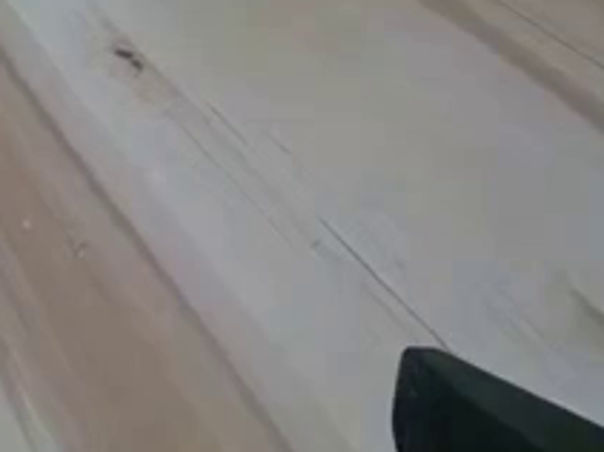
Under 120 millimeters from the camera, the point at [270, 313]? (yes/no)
no
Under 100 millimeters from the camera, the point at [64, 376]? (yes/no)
no
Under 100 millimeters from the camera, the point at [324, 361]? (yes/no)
no
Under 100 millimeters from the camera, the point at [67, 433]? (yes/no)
no
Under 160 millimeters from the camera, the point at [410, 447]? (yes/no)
yes
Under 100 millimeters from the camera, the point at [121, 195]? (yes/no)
no
